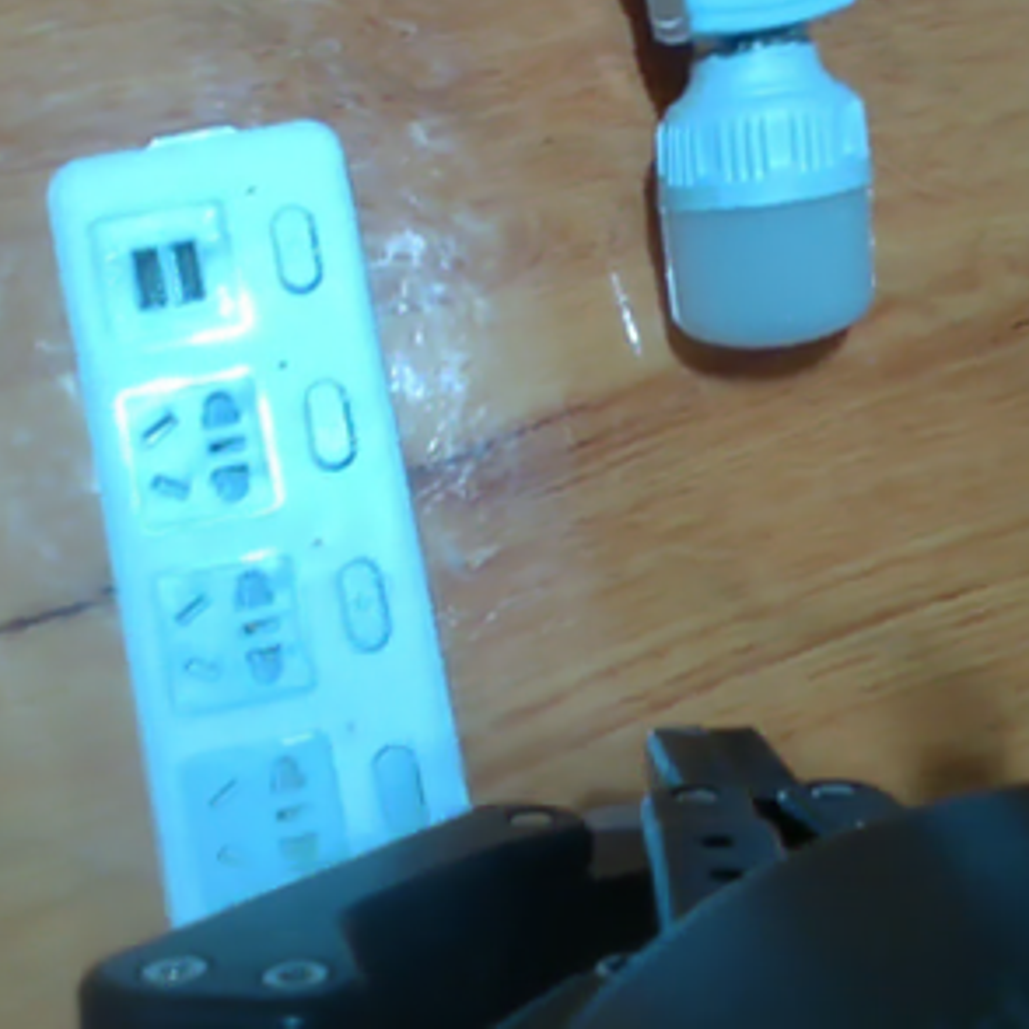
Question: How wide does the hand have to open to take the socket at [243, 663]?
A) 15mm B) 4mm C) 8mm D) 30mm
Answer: D

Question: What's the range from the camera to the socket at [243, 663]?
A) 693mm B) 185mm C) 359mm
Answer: C

